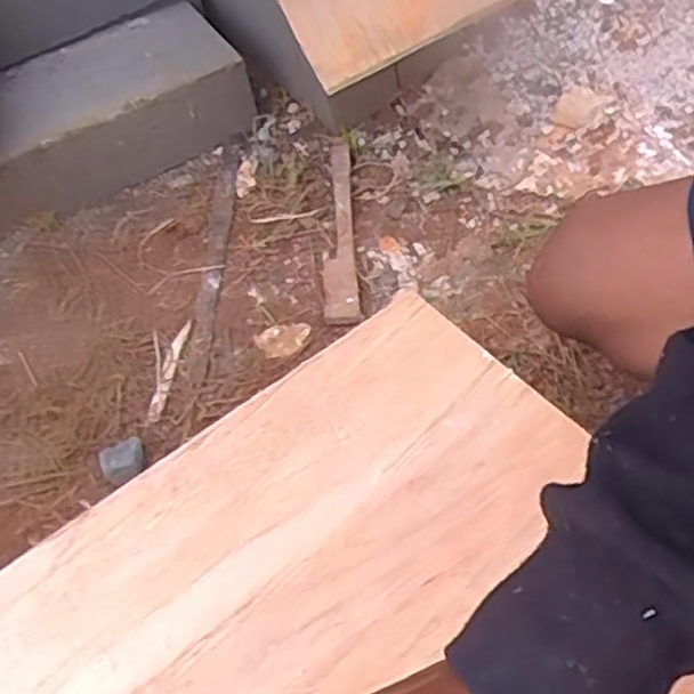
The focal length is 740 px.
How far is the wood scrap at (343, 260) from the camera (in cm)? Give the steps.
Edge pixels: (332, 146), (344, 323)
Actual size ≈ 19.5 cm
Apparent size = √((344 − 332)² + (323 − 146)²) = 177 px
Depth = focal length × actual size / apparent size = 740 × 19.5 / 177 = 81.5 cm
